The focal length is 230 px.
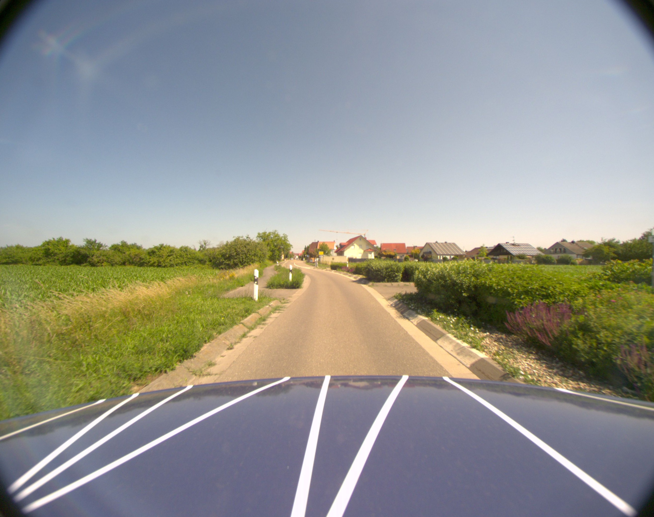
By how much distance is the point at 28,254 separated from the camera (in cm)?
6321

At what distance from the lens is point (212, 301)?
26.3ft

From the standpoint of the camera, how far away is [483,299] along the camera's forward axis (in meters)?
4.94

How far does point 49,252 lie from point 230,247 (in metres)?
47.7

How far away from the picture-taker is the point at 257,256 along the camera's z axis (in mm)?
44421

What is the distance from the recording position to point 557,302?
4.16 m

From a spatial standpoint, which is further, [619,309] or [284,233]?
[284,233]

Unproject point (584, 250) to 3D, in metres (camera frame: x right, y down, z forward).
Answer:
(75.52, -3.07, 67.56)

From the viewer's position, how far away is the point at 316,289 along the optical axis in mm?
12798

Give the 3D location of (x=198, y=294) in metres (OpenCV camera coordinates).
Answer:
(-5.40, 1.40, 9.59)

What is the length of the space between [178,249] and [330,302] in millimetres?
53286

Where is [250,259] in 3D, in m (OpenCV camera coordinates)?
(-15.06, -0.35, 44.20)

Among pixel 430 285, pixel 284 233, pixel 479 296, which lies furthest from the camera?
pixel 284 233

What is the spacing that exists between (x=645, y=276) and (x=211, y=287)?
21523 mm

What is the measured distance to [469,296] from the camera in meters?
5.30

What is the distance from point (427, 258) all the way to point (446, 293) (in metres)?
77.8

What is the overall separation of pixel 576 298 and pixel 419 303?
3425 millimetres

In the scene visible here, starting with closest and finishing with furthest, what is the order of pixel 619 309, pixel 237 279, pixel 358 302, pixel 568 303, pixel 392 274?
1. pixel 619 309
2. pixel 568 303
3. pixel 358 302
4. pixel 392 274
5. pixel 237 279

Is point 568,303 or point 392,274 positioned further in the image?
point 392,274

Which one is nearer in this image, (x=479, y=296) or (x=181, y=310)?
(x=479, y=296)

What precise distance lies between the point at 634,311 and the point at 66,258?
83969mm

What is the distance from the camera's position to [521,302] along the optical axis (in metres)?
4.19

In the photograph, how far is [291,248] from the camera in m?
69.1
